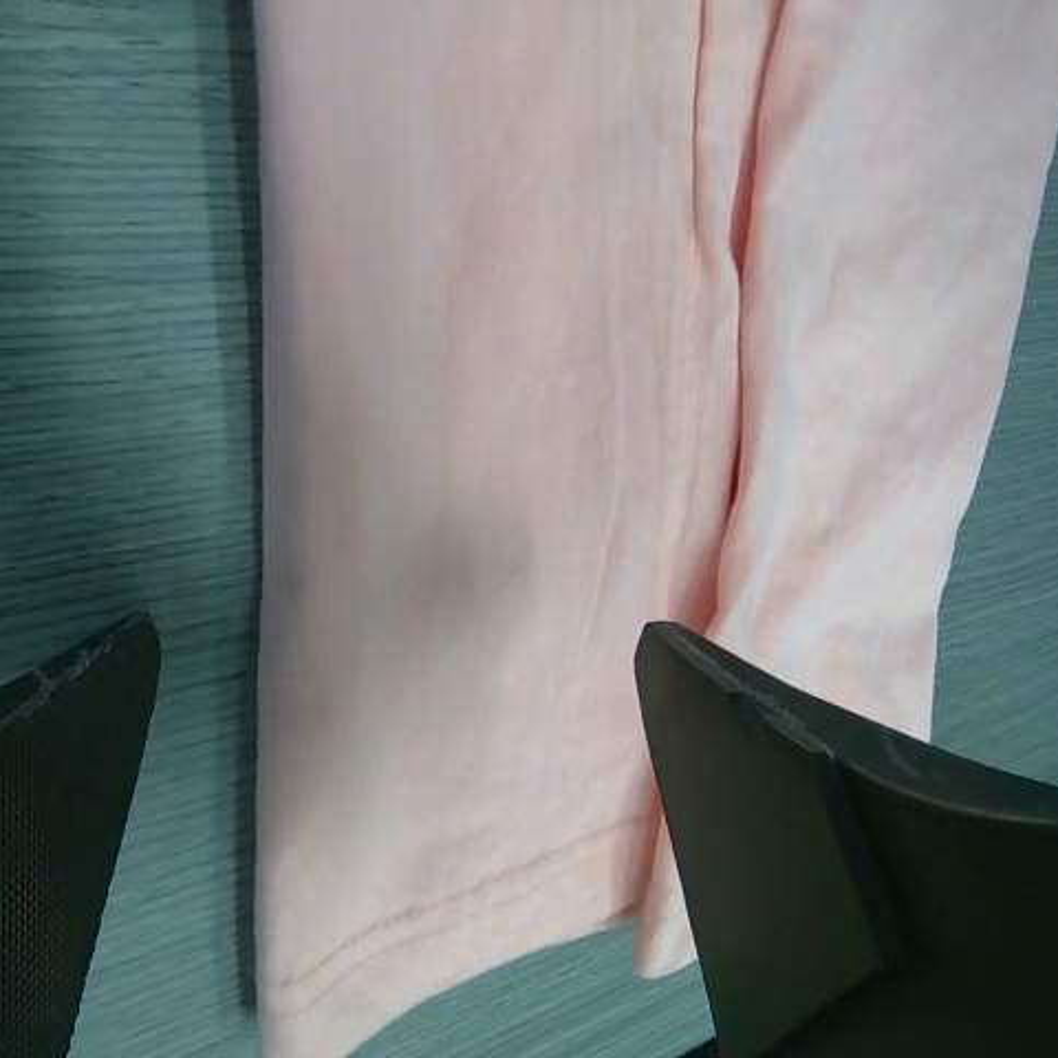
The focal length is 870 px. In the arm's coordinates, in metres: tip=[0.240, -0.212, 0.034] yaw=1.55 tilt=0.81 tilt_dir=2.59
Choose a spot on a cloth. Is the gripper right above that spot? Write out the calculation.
Cloth: pixel (644, 285)
Where the gripper would land: (347, 604)
Error right in the image ≈ 0.070 m
Error up in the image ≈ 0.063 m
Image right, in the arm's axes = (cos(yaw), sin(yaw)) = (cos(1.55), sin(1.55)) = (0.021, 1.000)
Image up, in the arm's axes = (-sin(yaw), cos(yaw)) = (-1.000, 0.021)
Move = error right × image right + error up × image up = 0.070 × (0.021, 1.000) + 0.063 × (-1.000, 0.021) = (-0.062, 0.071) m
Goal = tip + move = (0.240, -0.212) + (-0.062, 0.071) = (0.178, -0.141) m
Length of the move = √((-0.062)² + 0.071²) = 0.094 m
Lined up (within 0.02 m)? 0.094 ≥ 0.02, so no
